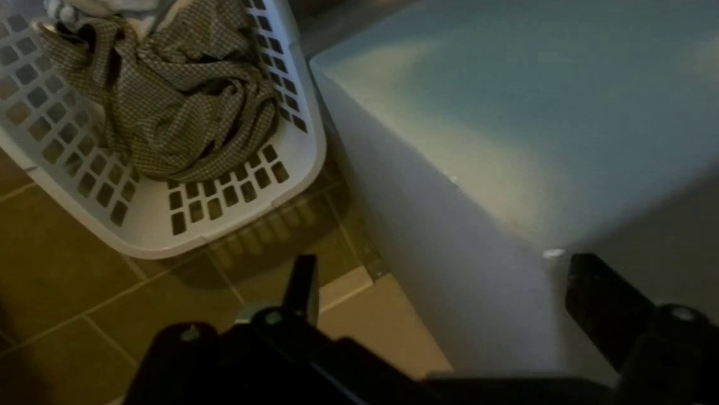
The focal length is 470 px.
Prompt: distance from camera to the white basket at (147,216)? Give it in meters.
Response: 0.799 meters.

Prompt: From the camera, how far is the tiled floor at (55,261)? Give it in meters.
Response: 0.953 meters.

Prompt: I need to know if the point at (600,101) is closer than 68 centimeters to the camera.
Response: Yes.

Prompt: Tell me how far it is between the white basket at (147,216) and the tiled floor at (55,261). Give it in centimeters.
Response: 31.9 centimeters.

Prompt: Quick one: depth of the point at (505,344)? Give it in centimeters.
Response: 41.5 centimeters.

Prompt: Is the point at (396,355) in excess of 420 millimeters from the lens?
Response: Yes.

